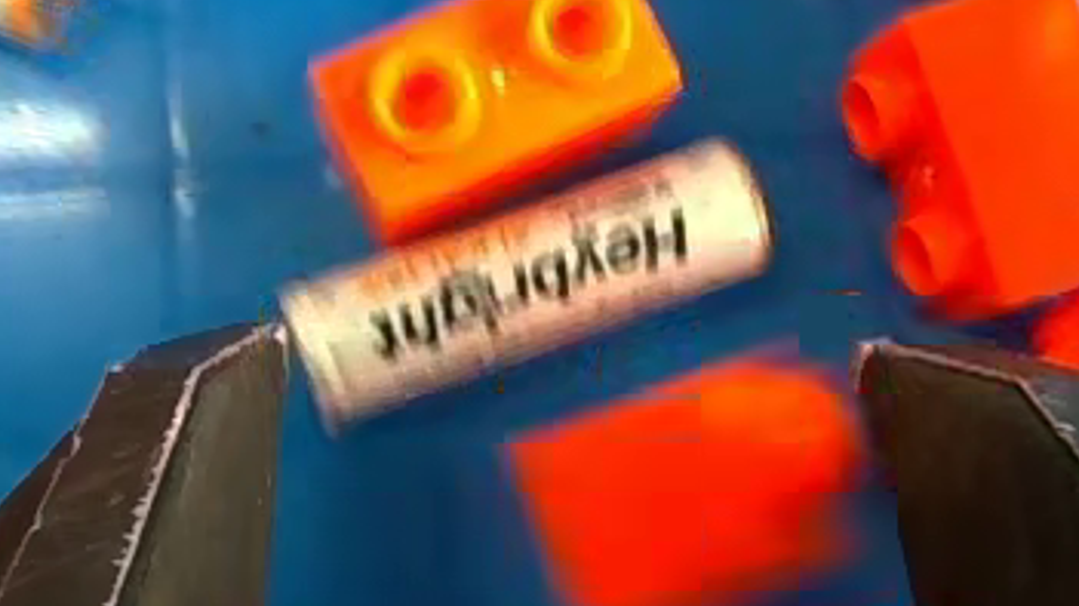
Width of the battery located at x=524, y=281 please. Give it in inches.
0.5 in
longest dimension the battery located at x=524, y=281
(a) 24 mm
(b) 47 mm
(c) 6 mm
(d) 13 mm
(b) 47 mm
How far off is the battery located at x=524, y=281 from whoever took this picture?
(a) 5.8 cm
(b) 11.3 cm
(b) 11.3 cm
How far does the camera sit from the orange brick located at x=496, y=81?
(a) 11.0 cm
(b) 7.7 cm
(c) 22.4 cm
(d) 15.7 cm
(a) 11.0 cm
